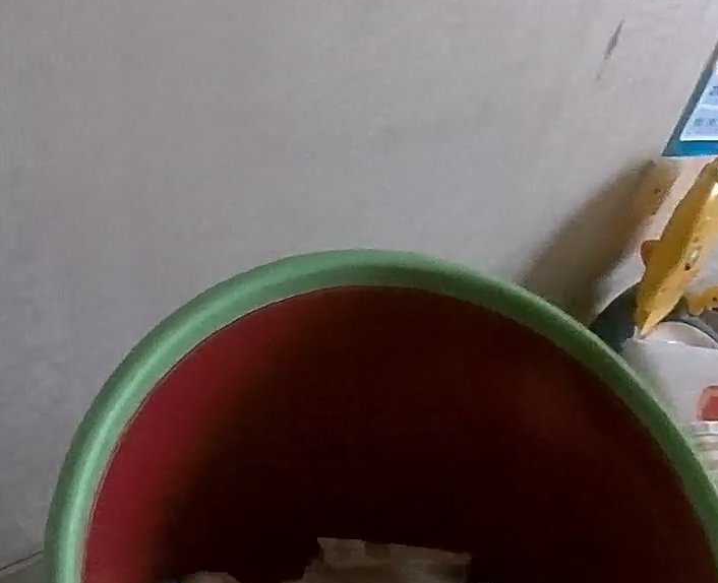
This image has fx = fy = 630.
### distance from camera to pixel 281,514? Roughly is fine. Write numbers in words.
twelve inches

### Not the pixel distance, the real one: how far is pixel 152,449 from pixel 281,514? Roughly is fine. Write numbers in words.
five inches

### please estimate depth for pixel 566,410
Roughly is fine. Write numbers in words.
ten inches

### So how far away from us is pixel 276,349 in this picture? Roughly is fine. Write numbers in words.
ten inches

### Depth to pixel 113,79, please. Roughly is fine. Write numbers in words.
eleven inches

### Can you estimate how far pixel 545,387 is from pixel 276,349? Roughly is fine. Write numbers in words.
four inches

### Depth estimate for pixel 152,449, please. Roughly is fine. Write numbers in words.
eight inches

